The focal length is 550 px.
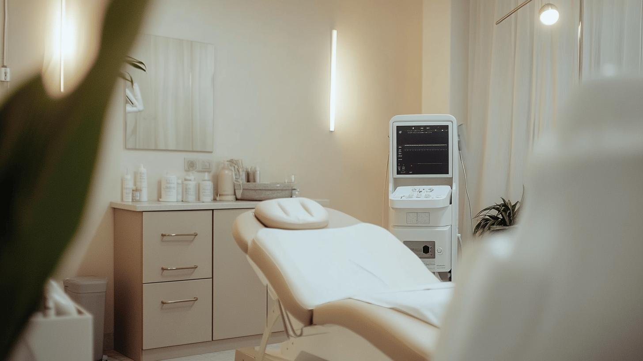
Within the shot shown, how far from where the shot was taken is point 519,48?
4277 millimetres

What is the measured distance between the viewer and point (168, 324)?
3.18m

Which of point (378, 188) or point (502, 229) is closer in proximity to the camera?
point (502, 229)

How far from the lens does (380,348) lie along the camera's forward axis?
1.38 m

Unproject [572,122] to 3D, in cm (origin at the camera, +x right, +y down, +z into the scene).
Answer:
(19, -4, 42)

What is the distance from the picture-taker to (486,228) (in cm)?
412

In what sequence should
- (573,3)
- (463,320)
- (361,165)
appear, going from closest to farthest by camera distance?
(463,320), (573,3), (361,165)

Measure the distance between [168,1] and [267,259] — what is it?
2.35 metres

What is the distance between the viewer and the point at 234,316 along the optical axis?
3.41 m

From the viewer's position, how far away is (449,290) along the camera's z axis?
1705 millimetres

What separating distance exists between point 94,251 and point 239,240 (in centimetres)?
161

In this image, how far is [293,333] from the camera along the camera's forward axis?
80.5 inches

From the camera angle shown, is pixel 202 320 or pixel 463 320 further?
pixel 202 320

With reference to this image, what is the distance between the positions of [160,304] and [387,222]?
213cm

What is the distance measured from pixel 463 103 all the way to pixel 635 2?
1519mm

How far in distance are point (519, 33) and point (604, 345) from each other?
4200mm

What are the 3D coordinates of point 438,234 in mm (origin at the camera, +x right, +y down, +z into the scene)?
(760, 348, 3535)

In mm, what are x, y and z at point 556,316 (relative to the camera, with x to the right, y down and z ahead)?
(203, 117, 472)

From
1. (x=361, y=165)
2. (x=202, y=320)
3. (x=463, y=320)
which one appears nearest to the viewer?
(x=463, y=320)

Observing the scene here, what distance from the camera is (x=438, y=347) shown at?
1.65 ft

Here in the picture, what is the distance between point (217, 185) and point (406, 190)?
4.27 feet

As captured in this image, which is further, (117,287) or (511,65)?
(511,65)

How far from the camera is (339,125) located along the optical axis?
4.54 metres
